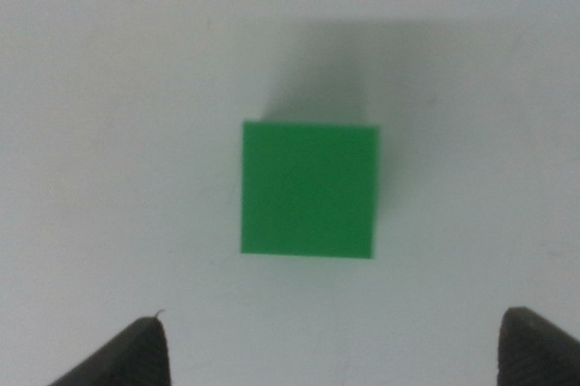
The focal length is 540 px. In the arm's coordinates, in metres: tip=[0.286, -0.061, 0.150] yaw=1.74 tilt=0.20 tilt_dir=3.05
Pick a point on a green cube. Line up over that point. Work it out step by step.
Green cube: at (310, 161)
Spot straight below the gripper: (314, 262)
Offset right in the picture ≈ 0.000 m
Offset up in the picture ≈ 0.037 m
Picture right, in the arm's axes = (cos(yaw), sin(yaw)) = (cos(1.74), sin(1.74)) = (-0.168, 0.986)
Picture up, in the arm's axes = (-sin(yaw), cos(yaw)) = (-0.986, -0.168)
Move = offset right × picture right + offset up × picture up = 0.000 × (-0.168, 0.986) + 0.037 × (-0.986, -0.168) = (-0.036, -0.006) m
New position = tip + move = (0.286, -0.061) + (-0.036, -0.006) = (0.250, -0.067) m
Length of the move = √((-0.036)² + (-0.006)²) = 0.036 m
Already lined up (within 0.02 m)? 0.036 ≥ 0.02, so no
